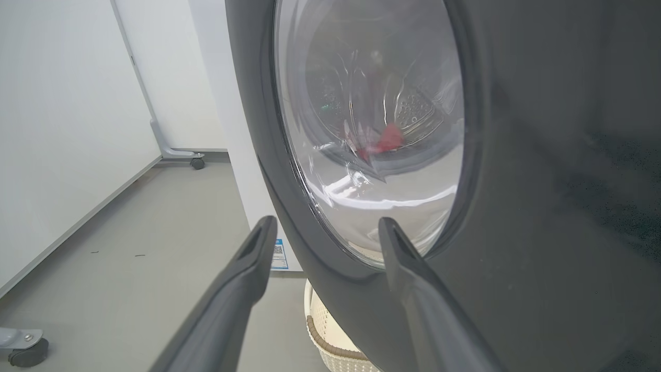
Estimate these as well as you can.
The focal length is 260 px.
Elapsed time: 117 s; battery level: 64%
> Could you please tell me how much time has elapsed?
The elapsed time is 117 seconds.
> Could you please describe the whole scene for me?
Two dark gripper fingers reach toward a dark-framed round door with a clear window, which looks like the front of a washing machine, and something red is visible through it. A cream basket sits on the grey floor below. On the left are large white panels with castors at their base.
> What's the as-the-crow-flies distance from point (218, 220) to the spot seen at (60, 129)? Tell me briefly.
They're about 519 millimetres apart.
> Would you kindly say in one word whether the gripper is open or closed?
Open
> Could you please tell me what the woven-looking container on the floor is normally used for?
Holding laundry or other items
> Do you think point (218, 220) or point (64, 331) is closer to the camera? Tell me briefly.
Point (64, 331), I think.
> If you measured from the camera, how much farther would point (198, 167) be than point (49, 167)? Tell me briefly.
Point (198, 167) is 544 millimetres farther back.
